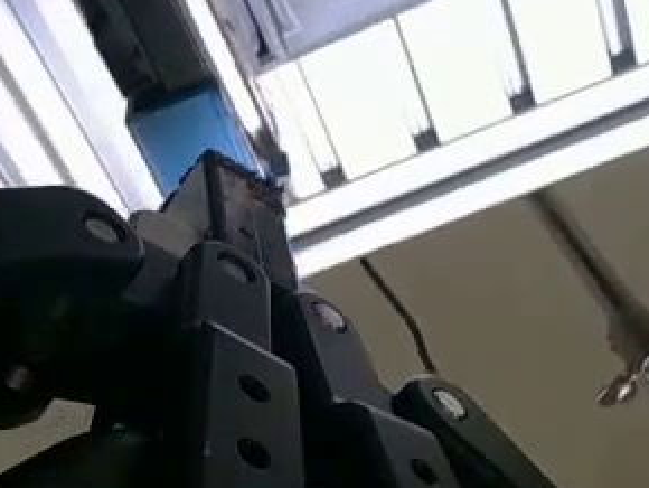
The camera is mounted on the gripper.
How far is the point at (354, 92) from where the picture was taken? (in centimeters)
I'd estimate 34.8 cm.
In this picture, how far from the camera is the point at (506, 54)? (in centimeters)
34.8 cm or so.
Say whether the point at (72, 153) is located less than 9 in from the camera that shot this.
No
